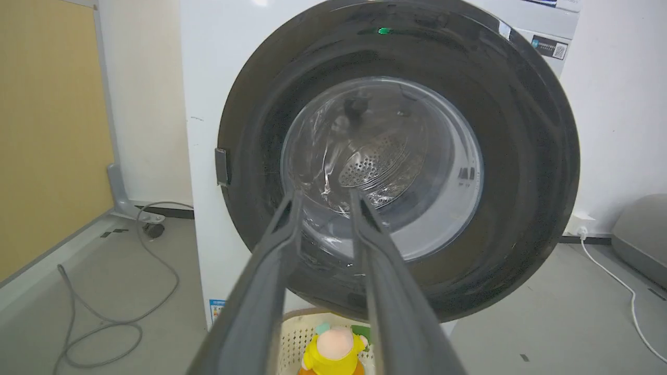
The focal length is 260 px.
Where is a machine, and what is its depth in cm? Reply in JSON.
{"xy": [392, 99], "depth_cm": 42.5}
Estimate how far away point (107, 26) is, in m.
0.796
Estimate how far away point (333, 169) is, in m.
0.498
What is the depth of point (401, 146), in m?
0.478
